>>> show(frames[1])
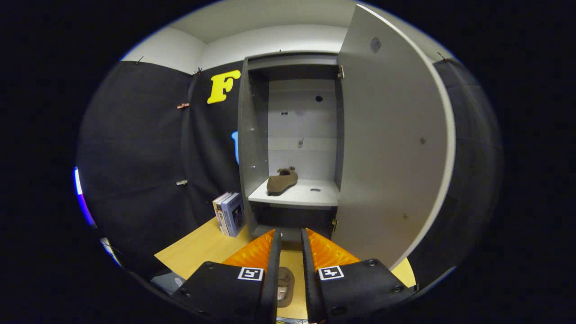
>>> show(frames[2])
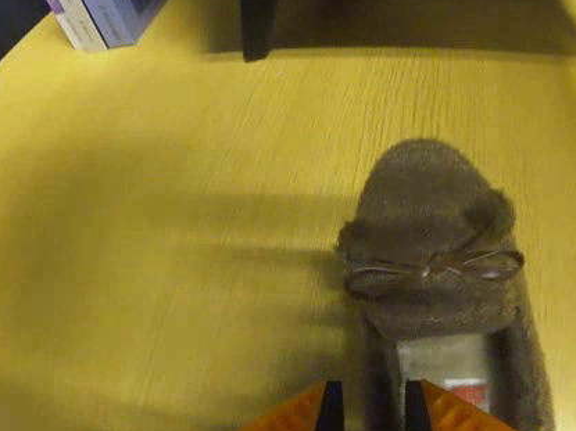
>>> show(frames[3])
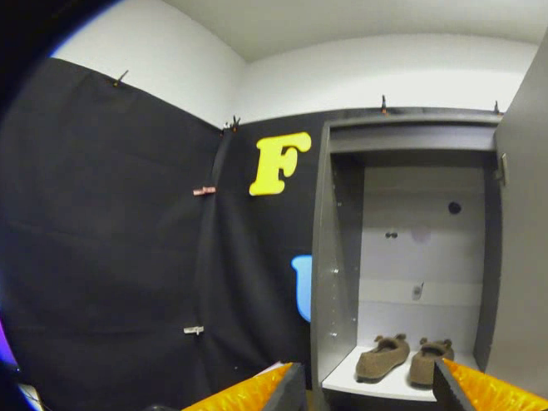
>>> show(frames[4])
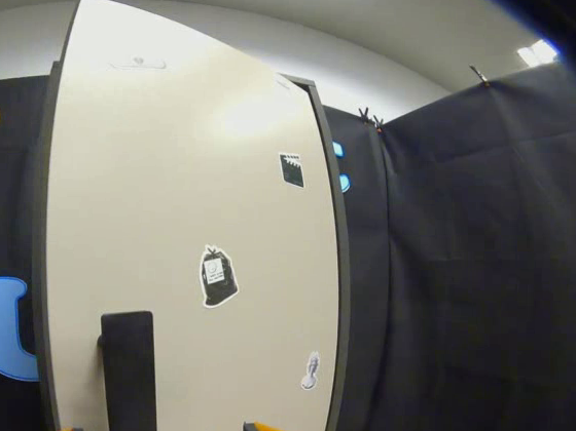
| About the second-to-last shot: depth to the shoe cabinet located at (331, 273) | 557 millimeters |
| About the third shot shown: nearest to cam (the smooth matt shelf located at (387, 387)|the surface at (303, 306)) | the smooth matt shelf located at (387, 387) |
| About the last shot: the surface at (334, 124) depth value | 1312 millimeters |
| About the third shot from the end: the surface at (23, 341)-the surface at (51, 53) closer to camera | the surface at (23, 341) |
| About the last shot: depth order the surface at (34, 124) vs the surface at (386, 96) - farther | the surface at (386, 96) |
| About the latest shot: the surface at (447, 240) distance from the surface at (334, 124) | 635 millimeters |
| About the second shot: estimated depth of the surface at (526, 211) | 264 millimeters |
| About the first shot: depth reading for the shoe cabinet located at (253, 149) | 595 millimeters |
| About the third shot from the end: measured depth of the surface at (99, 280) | 295 millimeters |
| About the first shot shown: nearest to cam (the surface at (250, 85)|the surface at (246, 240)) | the surface at (250, 85) |
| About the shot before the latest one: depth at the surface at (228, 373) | 1054 millimeters |
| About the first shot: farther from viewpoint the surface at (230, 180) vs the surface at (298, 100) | the surface at (230, 180) |
